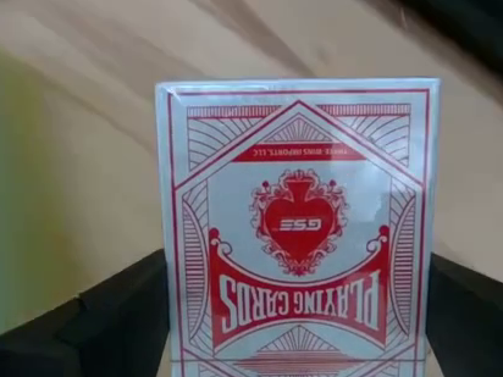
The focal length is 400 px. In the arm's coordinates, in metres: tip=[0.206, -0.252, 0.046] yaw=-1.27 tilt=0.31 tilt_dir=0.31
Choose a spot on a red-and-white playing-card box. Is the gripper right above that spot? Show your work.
Red-and-white playing-card box: pixel (298, 222)
Going straight down, the gripper lands at: (298, 268)
Error right in the picture ≈ -0.002 m
Error up in the picture ≈ 0.014 m
Picture right, in the arm's axes = (cos(yaw), sin(yaw)) = (cos(-1.27), sin(-1.27)) = (0.296, -0.955)
Picture up, in the arm's axes = (-sin(yaw), cos(yaw)) = (0.955, 0.296)
Move = error right * picture right + error up * picture up = -0.002 * (0.296, -0.955) + 0.014 * (0.955, 0.296) = (0.013, 0.006) m
Goal = tip + move = (0.206, -0.252) + (0.013, 0.006) = (0.219, -0.246) m
Length of the move = sqrt(0.013^2 + 0.006^2) = 0.014 m
Lined up (within 0.02 m)? 0.014 < 0.02, so yes
